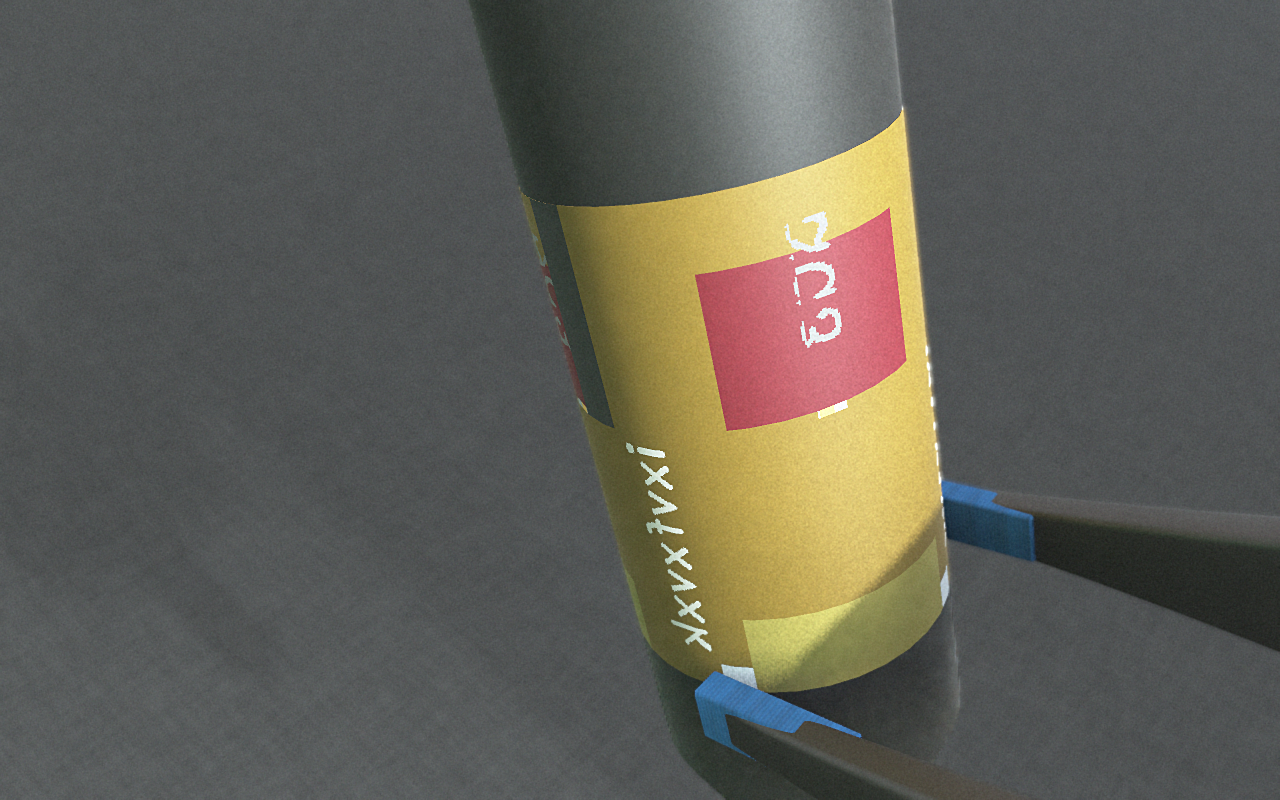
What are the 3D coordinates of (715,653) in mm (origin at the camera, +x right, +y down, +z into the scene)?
(16, 54, 221)

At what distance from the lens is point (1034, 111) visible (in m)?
1.608

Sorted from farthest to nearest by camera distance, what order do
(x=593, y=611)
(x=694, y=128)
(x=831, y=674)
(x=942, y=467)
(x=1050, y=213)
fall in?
(x=1050, y=213), (x=942, y=467), (x=593, y=611), (x=831, y=674), (x=694, y=128)

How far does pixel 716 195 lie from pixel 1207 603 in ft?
0.478

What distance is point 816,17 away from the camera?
0.536ft

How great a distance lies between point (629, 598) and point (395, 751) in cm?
19.2

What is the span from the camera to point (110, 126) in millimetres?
1327

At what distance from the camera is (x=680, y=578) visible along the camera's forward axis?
0.704 feet

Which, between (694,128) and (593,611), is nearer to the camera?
(694,128)

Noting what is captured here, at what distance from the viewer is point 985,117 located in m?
1.571

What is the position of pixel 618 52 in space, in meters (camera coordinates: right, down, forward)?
(-0.003, -0.054, 0.162)

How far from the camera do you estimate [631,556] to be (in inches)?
8.91

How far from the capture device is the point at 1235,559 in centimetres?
21.5

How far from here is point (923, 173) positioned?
1.382 m

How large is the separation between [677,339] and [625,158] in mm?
33

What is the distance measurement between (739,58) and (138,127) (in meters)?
1.377

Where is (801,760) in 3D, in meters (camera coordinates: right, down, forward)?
(0.031, 0.069, 0.199)

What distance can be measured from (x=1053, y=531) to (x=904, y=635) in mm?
50

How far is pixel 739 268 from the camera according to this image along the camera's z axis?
0.176m

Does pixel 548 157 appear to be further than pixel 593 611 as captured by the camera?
No

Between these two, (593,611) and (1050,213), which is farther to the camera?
(1050,213)

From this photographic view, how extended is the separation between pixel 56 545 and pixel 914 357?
720 mm

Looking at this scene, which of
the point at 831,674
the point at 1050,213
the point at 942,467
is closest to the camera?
the point at 831,674
